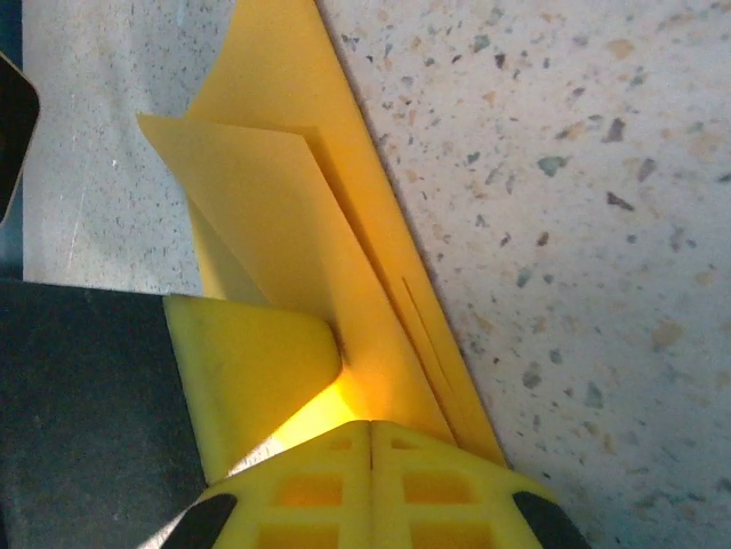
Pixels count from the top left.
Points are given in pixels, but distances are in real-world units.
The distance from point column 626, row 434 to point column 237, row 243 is 0.108 meters.
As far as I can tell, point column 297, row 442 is 0.112 meters from the camera.
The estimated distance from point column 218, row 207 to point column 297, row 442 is 0.074 meters.
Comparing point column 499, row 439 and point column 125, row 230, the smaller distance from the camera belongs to point column 499, row 439.
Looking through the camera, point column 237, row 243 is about 0.131 meters away.
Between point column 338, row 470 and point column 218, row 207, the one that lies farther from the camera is point column 218, row 207.
